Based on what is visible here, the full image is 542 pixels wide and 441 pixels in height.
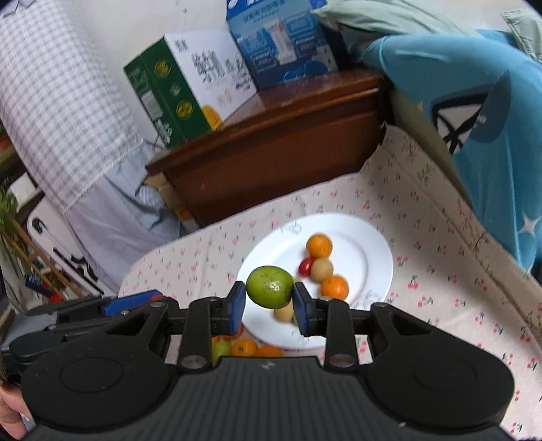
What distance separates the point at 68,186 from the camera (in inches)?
21.66

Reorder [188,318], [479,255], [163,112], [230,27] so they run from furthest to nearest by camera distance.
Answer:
[230,27] > [163,112] > [479,255] > [188,318]

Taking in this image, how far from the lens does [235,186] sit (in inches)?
19.64

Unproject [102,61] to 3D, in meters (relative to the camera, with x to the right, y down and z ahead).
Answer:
(-0.605, -0.609, 0.621)

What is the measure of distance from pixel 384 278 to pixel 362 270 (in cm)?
3.5

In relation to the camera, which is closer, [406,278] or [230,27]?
[406,278]

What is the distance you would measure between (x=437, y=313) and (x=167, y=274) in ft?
1.431

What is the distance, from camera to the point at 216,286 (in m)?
0.371

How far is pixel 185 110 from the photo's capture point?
388mm

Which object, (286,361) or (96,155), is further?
(96,155)

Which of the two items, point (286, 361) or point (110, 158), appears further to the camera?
point (110, 158)

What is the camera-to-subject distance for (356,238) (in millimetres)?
319

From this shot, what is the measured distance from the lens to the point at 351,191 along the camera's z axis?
40.7 cm

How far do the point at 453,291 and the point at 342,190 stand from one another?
25.5cm

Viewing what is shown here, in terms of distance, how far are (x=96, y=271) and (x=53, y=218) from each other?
26.0 cm

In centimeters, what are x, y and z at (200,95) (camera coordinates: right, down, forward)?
(-11.7, -22.8, 38.0)

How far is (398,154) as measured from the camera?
1.085ft

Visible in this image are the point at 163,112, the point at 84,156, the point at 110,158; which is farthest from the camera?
the point at 110,158

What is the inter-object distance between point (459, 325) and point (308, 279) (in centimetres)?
19.0

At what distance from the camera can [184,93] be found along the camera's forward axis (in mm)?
366

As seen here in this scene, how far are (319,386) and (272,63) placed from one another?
66.3cm

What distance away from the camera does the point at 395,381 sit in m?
0.045

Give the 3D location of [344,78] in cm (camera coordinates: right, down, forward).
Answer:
(13.3, -26.1, 37.0)
